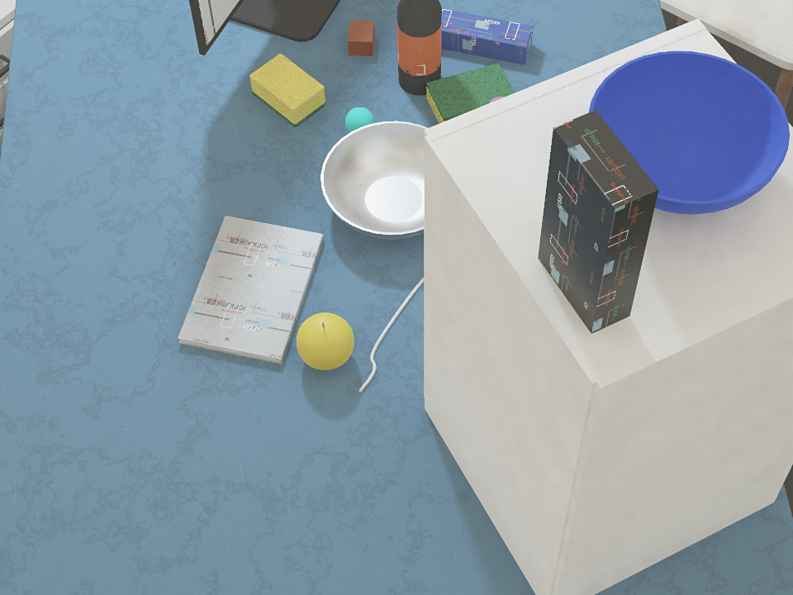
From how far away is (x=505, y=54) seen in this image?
6.449 ft

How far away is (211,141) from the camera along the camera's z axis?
1906 millimetres

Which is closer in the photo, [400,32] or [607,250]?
[607,250]

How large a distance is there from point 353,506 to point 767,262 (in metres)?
0.628

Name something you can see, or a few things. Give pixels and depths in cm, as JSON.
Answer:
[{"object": "sponge", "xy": [287, 90], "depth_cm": 190.2}]

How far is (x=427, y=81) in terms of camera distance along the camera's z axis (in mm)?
1924

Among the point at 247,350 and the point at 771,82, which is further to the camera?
the point at 771,82

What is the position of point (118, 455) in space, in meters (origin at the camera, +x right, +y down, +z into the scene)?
(-0.330, 0.188, 1.643)

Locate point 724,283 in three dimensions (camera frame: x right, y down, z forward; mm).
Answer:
(273, -11, 1156)

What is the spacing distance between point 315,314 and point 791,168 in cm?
65.7

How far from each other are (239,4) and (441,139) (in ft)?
2.515

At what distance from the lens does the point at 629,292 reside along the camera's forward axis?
1.103 metres

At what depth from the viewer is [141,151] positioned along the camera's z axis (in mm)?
1899

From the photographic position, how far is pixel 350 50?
1.982 meters

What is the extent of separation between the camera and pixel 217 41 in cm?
201.0

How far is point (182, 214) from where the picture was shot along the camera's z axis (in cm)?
183.8

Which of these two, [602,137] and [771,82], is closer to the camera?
[602,137]

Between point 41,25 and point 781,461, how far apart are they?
4.024 ft
